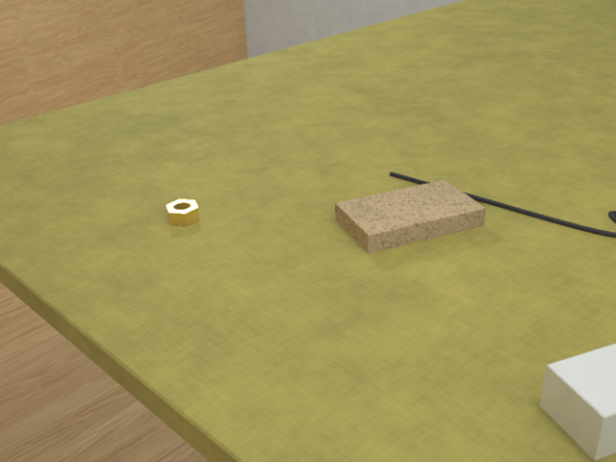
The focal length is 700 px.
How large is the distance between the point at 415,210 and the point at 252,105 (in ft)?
1.581

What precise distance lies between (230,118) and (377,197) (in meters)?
0.394

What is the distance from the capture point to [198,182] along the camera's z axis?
0.883 m

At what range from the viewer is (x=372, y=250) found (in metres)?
0.714

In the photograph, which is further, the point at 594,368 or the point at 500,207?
the point at 500,207

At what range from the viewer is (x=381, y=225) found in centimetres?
71.9

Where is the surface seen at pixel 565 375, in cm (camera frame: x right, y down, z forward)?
(17.7, 9.9, 48.3)

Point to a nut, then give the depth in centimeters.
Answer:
[183, 213], 77.1 centimeters

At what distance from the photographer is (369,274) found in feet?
2.227

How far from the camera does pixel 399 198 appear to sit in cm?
77.3

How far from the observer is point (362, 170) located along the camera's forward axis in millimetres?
898

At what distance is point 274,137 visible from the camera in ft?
3.325

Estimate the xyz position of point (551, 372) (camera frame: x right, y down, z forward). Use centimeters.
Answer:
(17.0, 9.9, 49.0)

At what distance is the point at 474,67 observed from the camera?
50.93 inches

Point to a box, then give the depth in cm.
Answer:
(408, 216), 73.6 cm

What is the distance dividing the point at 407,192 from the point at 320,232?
113 mm

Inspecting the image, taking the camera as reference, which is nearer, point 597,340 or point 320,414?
point 320,414

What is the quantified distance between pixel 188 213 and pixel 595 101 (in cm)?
69.6

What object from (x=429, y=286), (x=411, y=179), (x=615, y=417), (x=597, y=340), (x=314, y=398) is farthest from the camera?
(x=411, y=179)
